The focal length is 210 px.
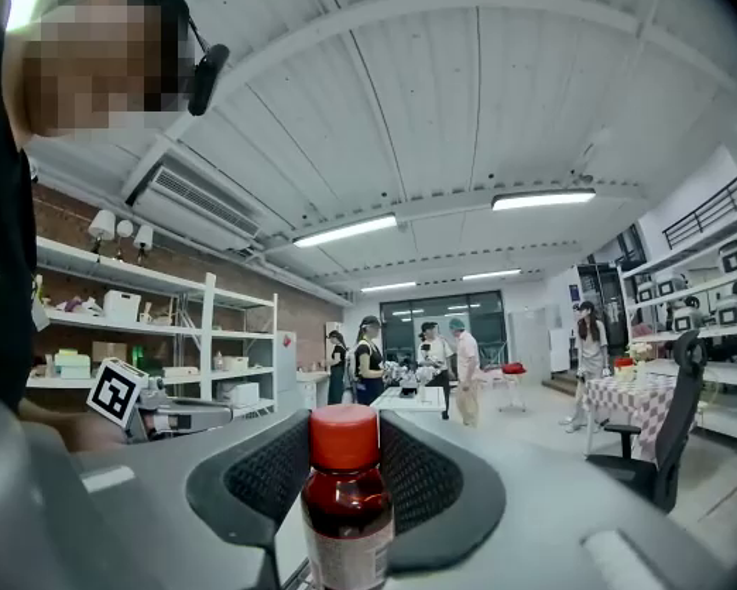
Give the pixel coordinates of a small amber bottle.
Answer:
(348,517)

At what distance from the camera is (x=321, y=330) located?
5119 millimetres

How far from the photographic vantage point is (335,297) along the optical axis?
4.96 metres

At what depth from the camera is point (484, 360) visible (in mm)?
4947

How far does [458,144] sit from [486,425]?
3.46 metres

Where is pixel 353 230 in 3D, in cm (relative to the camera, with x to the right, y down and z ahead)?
(-15.4, -69.7, 225.6)

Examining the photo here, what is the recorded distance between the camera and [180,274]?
1968mm

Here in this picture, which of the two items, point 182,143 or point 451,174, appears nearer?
point 182,143

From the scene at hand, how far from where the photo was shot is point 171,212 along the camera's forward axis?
5.032 ft

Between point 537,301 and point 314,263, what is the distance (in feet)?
17.26

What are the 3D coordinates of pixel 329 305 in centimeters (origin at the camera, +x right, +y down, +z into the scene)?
(-105.8, 29.0, 574.0)

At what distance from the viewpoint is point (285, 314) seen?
12.785 feet

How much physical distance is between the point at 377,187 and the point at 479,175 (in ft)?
3.57

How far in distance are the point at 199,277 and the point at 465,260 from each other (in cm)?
440.1

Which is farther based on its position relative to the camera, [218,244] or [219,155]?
[218,244]

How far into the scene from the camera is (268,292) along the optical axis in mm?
3515

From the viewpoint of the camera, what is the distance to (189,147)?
123.2cm

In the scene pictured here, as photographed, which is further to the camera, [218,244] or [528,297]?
[528,297]
